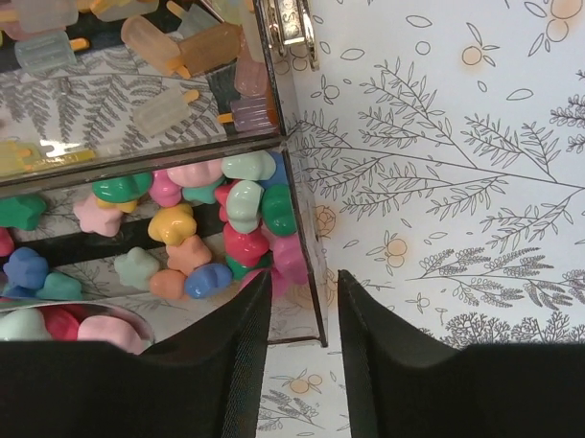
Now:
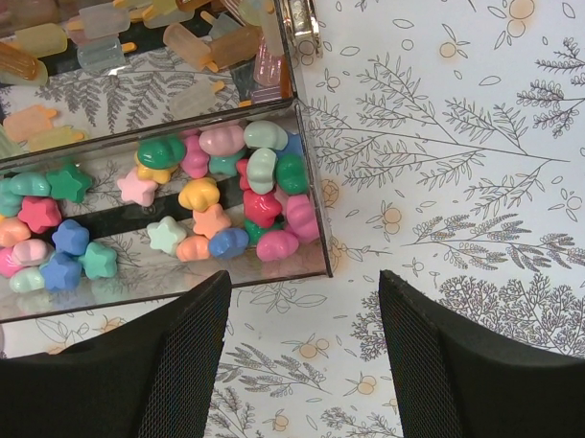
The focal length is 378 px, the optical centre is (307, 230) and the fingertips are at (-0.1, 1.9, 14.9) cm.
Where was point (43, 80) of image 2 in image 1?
out of view
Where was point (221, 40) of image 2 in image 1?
[193, 40]
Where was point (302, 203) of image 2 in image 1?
[292, 245]
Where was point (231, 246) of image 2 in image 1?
[211, 286]
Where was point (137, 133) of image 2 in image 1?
[92, 171]
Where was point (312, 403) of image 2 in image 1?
[303, 436]
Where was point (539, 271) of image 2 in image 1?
[558, 309]
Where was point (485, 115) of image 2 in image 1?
[511, 135]
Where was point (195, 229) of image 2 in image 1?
[169, 263]
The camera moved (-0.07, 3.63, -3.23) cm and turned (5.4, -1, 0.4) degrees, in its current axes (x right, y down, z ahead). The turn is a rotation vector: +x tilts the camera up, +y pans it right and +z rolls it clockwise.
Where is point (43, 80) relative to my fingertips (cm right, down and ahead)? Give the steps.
Same point in image 1: out of view, so can't triangulate
Depth ~ 22.4 cm
Right of the camera ~ -15.9 cm
Down from the camera ~ -9.0 cm
From the fingertips = (right, down, depth) - fingertips = (-15.9, -9.0, 22.4) - (-0.1, 1.9, 14.9) = (-15.8, -10.9, 7.5) cm
Would closing now pinch that exact spot? no
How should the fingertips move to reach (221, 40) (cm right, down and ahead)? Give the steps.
Same point in image 1: (193, 40)
Lens distortion: small
Corrected for the turn = (193, 40) rotated by (-5.4, 1, -0.4) degrees = (204, 84)
Parallax in y = 84 - 40 = 44 px
Pixels from centre = 84 - 230 = -146 px
Depth = (focal length * move down - pixels from centre * move ahead) / parallax = (378 * 3.63 - (-146) * (-3.23)) / 44 = (1372.14 - 471.58) / 44 = 900.56 / 44 = 20.5 cm
Right of the camera = (x - centre x) * depth / focal length = (221 - 307) * 20.5 / 378 = -4.7 cm
Down from the camera = (y - centre y) * depth / focal length = (40 - 230) * 20.5 / 378 = -10.3 cm
From the fingertips = (right, down, depth) - fingertips = (-4.7, -10.3, 20.5) - (-0.1, 1.9, 14.9) = (-4.6, -12.2, 5.6) cm
Would closing now pinch that exact spot? no
